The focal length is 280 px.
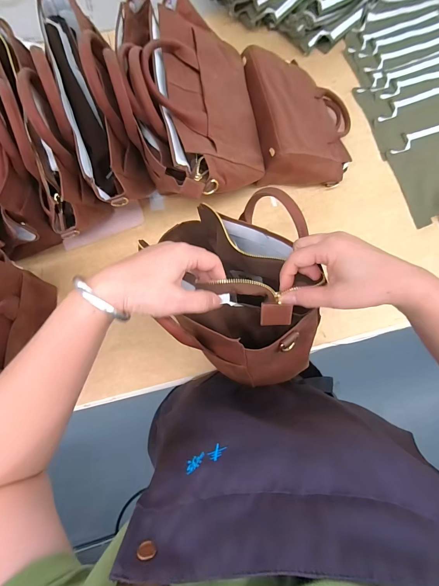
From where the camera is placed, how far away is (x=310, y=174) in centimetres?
57.7

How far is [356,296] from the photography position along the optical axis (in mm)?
259

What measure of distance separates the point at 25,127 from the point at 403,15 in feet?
3.013

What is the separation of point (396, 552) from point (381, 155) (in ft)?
2.392

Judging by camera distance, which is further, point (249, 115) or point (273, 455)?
point (249, 115)

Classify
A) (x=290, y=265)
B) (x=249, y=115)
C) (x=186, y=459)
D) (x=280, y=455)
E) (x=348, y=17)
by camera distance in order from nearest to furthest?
(x=280, y=455)
(x=186, y=459)
(x=290, y=265)
(x=249, y=115)
(x=348, y=17)

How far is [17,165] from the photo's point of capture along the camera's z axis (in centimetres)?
42.0

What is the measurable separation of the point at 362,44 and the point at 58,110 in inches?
29.43

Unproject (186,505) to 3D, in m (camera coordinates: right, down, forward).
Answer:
(-0.023, 0.150, 0.199)

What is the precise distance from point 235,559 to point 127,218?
59.6 centimetres

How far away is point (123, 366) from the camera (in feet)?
1.858

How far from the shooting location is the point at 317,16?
26.59 inches

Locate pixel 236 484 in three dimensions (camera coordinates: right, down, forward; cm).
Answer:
(1.2, 13.5, 19.9)

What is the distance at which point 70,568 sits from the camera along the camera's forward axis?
0.610 ft

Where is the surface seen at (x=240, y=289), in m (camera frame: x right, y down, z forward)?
(0.022, -0.004, 0.297)

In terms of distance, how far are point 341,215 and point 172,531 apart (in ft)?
2.027

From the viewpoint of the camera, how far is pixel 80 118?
46.3 centimetres

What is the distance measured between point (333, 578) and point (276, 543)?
0.031 meters

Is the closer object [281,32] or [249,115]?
[249,115]

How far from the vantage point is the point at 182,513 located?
0.195 meters

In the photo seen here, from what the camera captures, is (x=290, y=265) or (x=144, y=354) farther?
(x=144, y=354)

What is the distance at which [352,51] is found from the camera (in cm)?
68.9

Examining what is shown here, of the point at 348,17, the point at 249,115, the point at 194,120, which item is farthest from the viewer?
the point at 348,17
